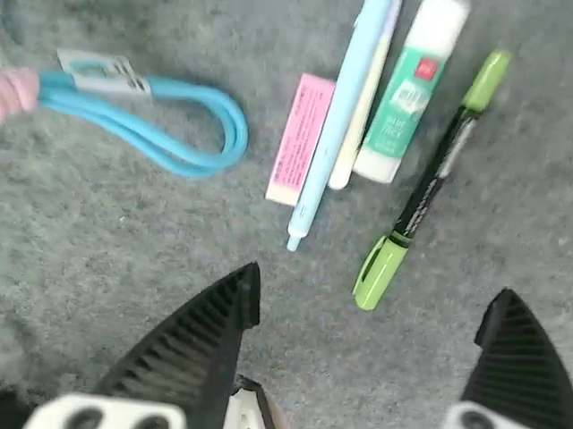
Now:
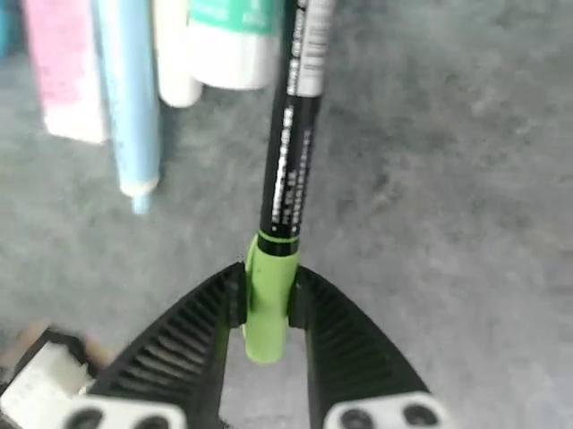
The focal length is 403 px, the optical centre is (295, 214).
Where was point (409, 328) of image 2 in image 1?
[435, 331]
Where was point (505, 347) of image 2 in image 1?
hidden
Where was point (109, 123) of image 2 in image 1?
[301, 193]
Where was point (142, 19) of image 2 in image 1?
[339, 145]
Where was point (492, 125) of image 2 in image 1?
[487, 205]
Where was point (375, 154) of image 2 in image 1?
[429, 217]
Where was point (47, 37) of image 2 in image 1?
[286, 148]
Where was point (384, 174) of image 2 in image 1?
[432, 229]
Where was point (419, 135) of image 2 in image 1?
[452, 208]
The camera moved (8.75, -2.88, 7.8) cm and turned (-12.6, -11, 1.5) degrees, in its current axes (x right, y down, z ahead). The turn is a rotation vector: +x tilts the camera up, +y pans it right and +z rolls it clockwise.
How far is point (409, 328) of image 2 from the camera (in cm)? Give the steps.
Same point in image 1: (435, 331)
Lens distortion: small
Corrected for the turn = (435, 331) rotated by (12.6, 11, -1.5) degrees = (524, 240)
Parallax in x = 524 - 409 = 115 px
Pixels from centre = 524 - 295 = 229 px
Depth = (focal length * move right - pixels from centre * move ahead) / parallax = (403 * 8.75 - 229 * 7.8) / 115 = (3526.25 - 1786.2) / 115 = 1740.05 / 115 = 15.1 cm
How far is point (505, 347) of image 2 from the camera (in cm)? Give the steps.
Same point in image 1: hidden, so can't triangulate
Depth by eye ~ 15.3 cm
